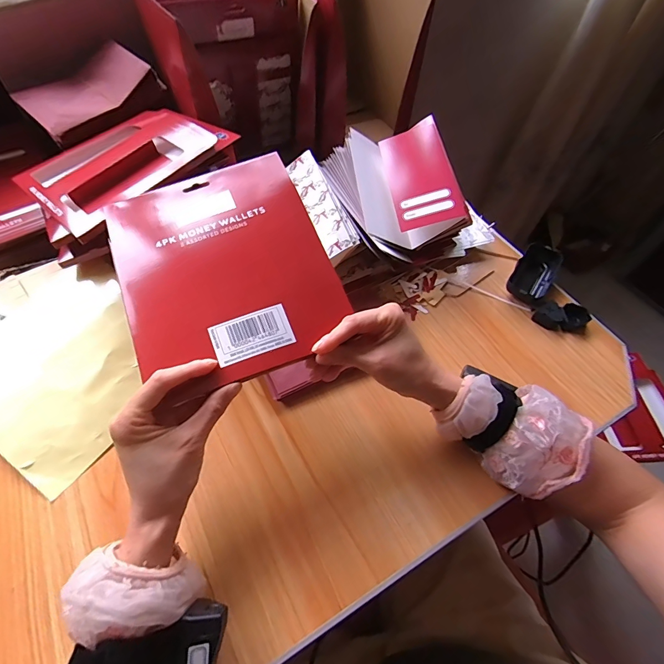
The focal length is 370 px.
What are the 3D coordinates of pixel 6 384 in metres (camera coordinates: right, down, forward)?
(-0.356, 0.058, 0.406)

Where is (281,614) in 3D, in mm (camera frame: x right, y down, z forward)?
(-44, 246, 323)

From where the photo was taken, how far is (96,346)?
0.432 meters

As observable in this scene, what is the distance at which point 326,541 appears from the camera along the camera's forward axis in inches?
14.01

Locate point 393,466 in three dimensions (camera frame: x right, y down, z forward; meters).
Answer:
(0.067, 0.145, 0.401)

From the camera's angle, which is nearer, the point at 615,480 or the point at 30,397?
the point at 615,480

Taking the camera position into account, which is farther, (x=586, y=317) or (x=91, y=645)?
(x=586, y=317)

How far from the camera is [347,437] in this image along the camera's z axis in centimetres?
41.6

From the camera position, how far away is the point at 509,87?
3.864ft

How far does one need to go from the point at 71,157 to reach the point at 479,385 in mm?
572

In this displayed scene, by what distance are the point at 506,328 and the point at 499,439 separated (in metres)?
0.199

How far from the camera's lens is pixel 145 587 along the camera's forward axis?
0.861ft

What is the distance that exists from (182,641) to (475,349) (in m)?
0.422

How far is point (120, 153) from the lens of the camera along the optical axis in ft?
1.574

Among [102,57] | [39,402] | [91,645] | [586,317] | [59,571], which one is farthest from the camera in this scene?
[102,57]

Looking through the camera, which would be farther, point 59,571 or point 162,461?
point 59,571

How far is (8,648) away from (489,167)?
5.418ft

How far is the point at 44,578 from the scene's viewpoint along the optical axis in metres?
0.330

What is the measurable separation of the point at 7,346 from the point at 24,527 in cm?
20.3

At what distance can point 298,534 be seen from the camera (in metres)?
0.359

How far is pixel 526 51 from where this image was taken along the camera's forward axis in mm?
1095

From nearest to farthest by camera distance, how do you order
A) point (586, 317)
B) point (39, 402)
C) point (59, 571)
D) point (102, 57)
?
point (59, 571)
point (39, 402)
point (586, 317)
point (102, 57)

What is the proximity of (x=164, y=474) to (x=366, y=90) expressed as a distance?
2.811ft
